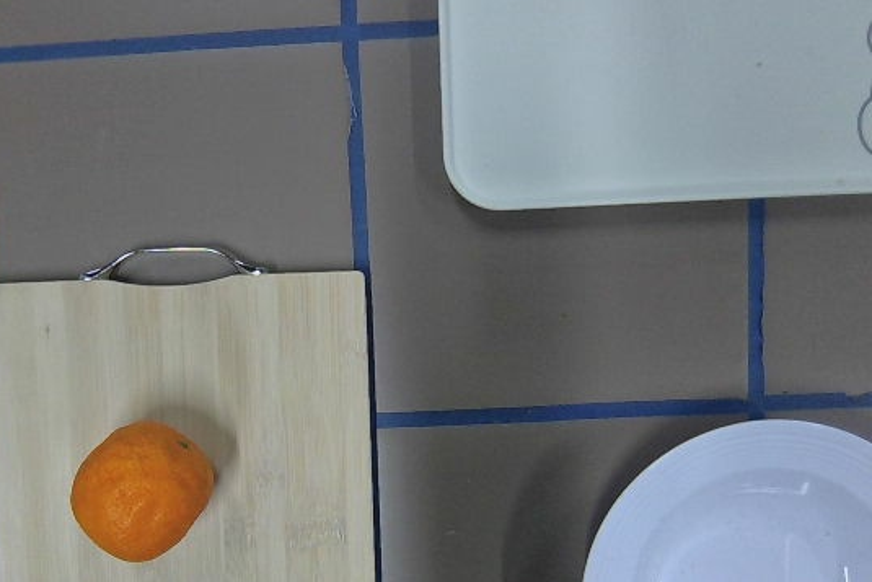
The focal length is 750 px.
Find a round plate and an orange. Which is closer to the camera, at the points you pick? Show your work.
Round plate: pixel (739, 535), depth ≈ 47.1 cm
Orange: pixel (142, 486), depth ≈ 42.2 cm
Comparison: 42.2 < 47.1
Answer: orange
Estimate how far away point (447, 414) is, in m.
0.479
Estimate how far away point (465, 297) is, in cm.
47.2
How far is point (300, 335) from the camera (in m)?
0.469
